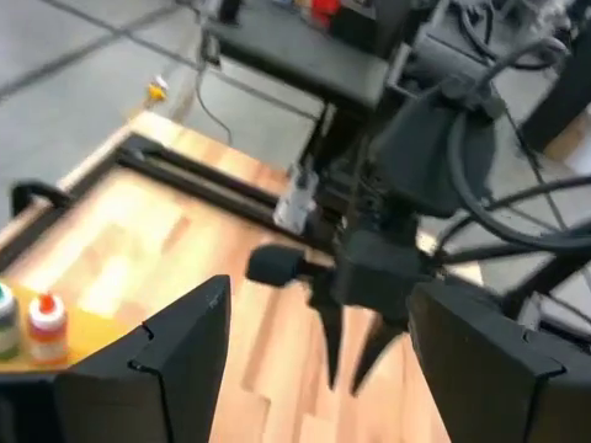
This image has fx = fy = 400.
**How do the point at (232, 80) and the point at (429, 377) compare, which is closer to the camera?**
point at (429, 377)

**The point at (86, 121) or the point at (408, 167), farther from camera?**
point at (86, 121)

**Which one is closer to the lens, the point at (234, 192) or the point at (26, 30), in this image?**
point at (234, 192)

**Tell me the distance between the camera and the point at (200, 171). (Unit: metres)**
0.713

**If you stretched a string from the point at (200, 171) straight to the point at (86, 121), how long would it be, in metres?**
1.654

